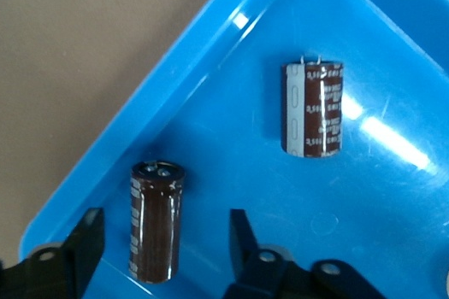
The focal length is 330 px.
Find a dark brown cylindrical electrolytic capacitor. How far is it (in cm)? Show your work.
Position in the image: (156, 181)
Edge pixels: (155, 283), (158, 161)
Size in the image = sqrt((158 - 155)^2 + (283 - 161)^2) = 122 px
Actual size: about 6.6 cm
Distance = focal length * actual size / size in the image = 330 * 6.6 / 122 = 17.9 cm
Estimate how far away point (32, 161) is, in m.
0.200
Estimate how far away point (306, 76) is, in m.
0.154
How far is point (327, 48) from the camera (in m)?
0.179
